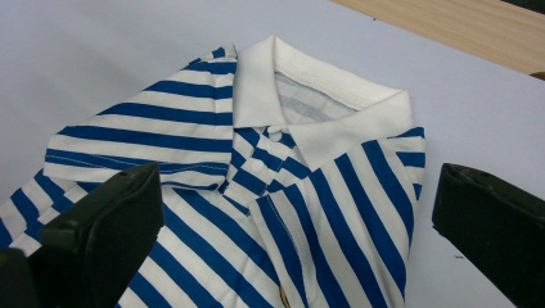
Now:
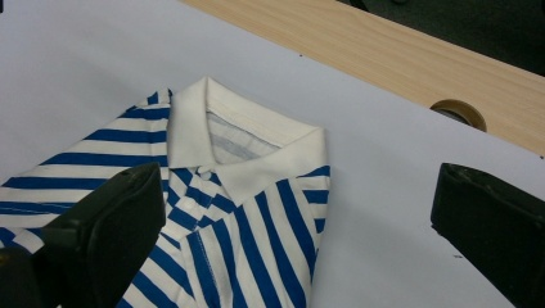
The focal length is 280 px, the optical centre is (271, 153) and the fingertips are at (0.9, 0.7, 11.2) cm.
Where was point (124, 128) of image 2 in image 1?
[187, 81]
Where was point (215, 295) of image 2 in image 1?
[296, 265]
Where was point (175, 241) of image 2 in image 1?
[242, 206]
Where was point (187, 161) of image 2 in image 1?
[253, 120]
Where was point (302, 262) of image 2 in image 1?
[402, 231]
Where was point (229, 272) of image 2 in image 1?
[309, 241]
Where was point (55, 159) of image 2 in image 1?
[114, 109]
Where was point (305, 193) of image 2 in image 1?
[399, 155]
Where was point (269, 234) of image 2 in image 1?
[356, 200]
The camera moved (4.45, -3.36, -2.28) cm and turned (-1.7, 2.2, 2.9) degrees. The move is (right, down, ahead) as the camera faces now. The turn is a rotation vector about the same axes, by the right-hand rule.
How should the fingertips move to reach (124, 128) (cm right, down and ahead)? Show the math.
Match in image 1: (187, 81)
Lens distortion: small
Corrected for the turn = (187, 81) rotated by (1.7, -2.2, -2.9) degrees = (171, 76)
Parallax in y = 76 - 128 = -52 px
Pixels from centre = 76 - 153 = -77 px
Depth = (focal length × move down - pixels from centre × move ahead) / parallax = (280 × (-3.36) - (-77) × (-2.28)) / (-52) = (-940.8 - 175.56) / (-52) = -1116.36 / (-52) = 21.5 cm
Right of the camera = (x - centre x) × depth / focal length = (124 - 271) × 21.5 / 280 = -11.3 cm
Down from the camera = (y - centre y) × depth / focal length = (128 - 153) × 21.5 / 280 = -1.9 cm
From the fingertips = (right, down, depth) - fingertips = (-11.3, -1.9, 21.5) - (0.9, 0.7, 11.2) = (-12.2, -2.6, 10.3) cm
Between the fingers? no
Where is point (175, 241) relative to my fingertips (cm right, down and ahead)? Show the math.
Match in image 1: (242, 206)
Lens distortion: small
Corrected for the turn = (242, 206) rotated by (1.7, -2.2, -2.9) degrees = (234, 199)
Parallax in x = 234 - 175 = 59 px
Pixels from centre = 234 - 271 = -37 px
Depth = (focal length × move right - pixels from centre × move ahead) / parallax = (280 × 4.45 - (-37) × (-2.28)) / 59 = (1246 - 84.36) / 59 = 1161.64 / 59 = 19.7 cm
Right of the camera = (x - centre x) × depth / focal length = (175 - 271) × 19.7 / 280 = -6.8 cm
Down from the camera = (y - centre y) × depth / focal length = (241 - 153) × 19.7 / 280 = 6.2 cm
From the fingertips = (right, down, depth) - fingertips = (-6.8, 6.2, 19.7) - (0.9, 0.7, 11.2) = (-7.7, 5.5, 8.5) cm
Between the fingers? no
